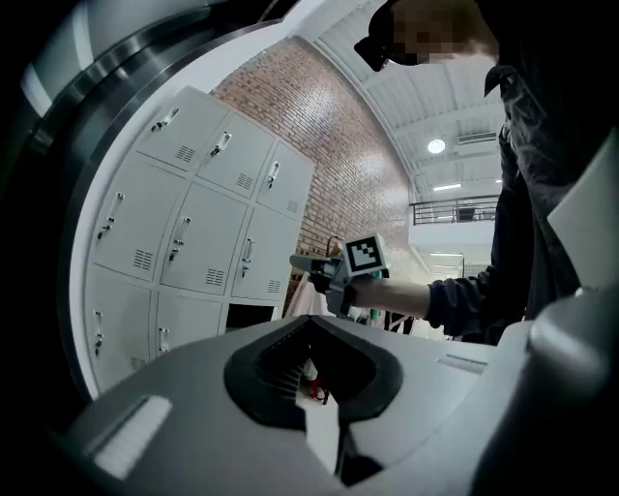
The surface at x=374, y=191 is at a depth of 2.68 m.
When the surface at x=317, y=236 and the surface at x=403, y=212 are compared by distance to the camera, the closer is the surface at x=317, y=236.
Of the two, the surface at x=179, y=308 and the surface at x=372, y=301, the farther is the surface at x=179, y=308.
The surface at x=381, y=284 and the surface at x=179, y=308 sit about 0.69 m from each other.
